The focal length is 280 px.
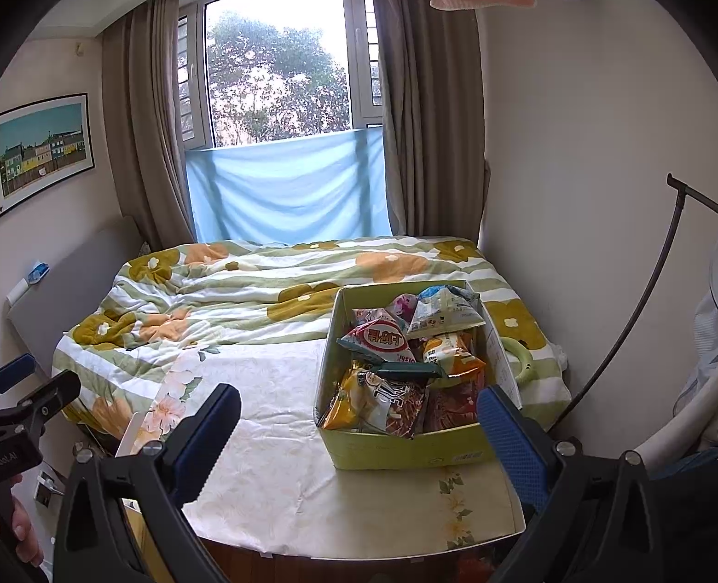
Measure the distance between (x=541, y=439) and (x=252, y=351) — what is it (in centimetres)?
59.2

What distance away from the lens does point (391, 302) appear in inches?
21.22

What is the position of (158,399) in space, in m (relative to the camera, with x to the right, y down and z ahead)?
(-0.419, 0.218, 0.446)

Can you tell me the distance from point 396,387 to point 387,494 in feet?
0.54

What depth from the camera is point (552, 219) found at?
832 millimetres

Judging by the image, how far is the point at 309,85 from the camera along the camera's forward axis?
1.26m

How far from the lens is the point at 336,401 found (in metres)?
0.30

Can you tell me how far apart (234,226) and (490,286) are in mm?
1479

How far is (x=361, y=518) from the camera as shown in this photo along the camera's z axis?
10.99 inches

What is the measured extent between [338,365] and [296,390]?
127 mm

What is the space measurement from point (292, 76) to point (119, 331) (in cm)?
154.4

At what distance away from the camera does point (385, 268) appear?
3.716 feet

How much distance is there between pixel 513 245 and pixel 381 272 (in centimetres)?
63.1

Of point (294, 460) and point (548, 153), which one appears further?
point (548, 153)

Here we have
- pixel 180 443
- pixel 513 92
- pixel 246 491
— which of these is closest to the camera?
pixel 180 443

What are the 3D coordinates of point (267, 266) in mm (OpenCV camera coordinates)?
(-416, -118, 1234)

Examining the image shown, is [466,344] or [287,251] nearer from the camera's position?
[466,344]

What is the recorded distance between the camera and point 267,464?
1.156ft

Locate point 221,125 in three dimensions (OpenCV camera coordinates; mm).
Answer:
(-804, -994, 1311)

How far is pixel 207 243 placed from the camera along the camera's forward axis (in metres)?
1.37

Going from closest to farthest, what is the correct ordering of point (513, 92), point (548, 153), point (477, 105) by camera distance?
point (548, 153), point (513, 92), point (477, 105)

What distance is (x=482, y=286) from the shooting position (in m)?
1.02

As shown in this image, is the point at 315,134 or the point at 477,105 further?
the point at 315,134
